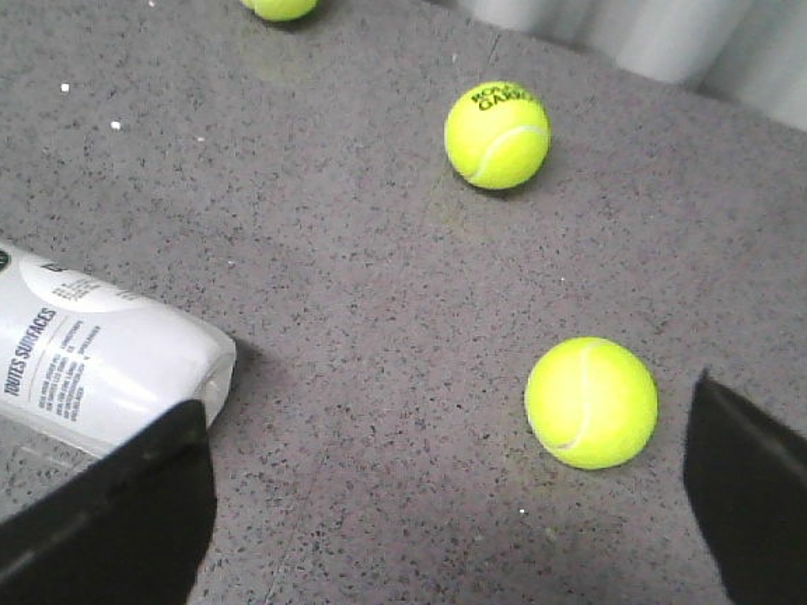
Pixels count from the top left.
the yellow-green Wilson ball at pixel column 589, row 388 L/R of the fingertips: Right.
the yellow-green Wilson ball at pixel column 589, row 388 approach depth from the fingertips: 195 millimetres.
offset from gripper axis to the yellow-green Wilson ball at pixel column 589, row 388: 70 millimetres right, then 110 millimetres down.
